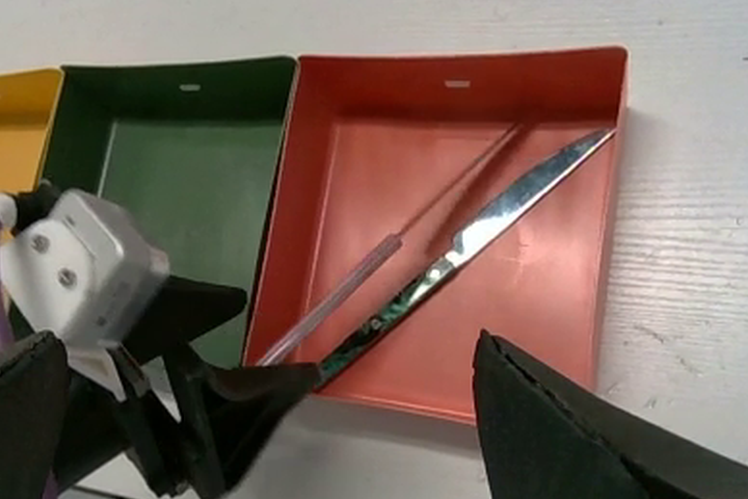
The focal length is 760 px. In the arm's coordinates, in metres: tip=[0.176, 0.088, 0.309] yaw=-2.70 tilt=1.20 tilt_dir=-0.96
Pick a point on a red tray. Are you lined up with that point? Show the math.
Red tray: pixel (384, 130)
Where the gripper would land if lowered vertically: (512, 434)
Error right in the image ~ -0.066 m
Error up in the image ~ 0.192 m
Image right, in the arm's axes = (cos(yaw), sin(yaw)) = (cos(-2.70), sin(-2.70)) = (-0.904, -0.427)
Image up, in the arm's axes = (-sin(yaw), cos(yaw)) = (0.427, -0.904)
Move = error right * image right + error up * image up = -0.066 * (-0.904, -0.427) + 0.192 * (0.427, -0.904) = (0.142, -0.145) m
Goal = tip + move = (0.176, 0.088) + (0.142, -0.145) = (0.318, -0.057) m
Length of the move = sqrt(0.142**2 + (-0.145)**2) = 0.203 m
Lined up (within 0.02 m)? 0.203 >= 0.02, so no
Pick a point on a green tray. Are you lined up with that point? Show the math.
Green tray: pixel (178, 143)
Where the gripper would land if lowered vertically: (512, 434)
Error right in the image ~ -0.223 m
Error up in the image ~ 0.212 m
Image right, in the arm's axes = (cos(yaw), sin(yaw)) = (cos(-2.70), sin(-2.70)) = (-0.904, -0.427)
Image up, in the arm's axes = (-sin(yaw), cos(yaw)) = (0.427, -0.904)
Move = error right * image right + error up * image up = -0.223 * (-0.904, -0.427) + 0.212 * (0.427, -0.904) = (0.292, -0.096) m
Goal = tip + move = (0.176, 0.088) + (0.292, -0.096) = (0.468, -0.008) m
Length of the move = sqrt(0.292**2 + (-0.096)**2) = 0.307 m
Lined up (within 0.02 m)? 0.307 >= 0.02, so no
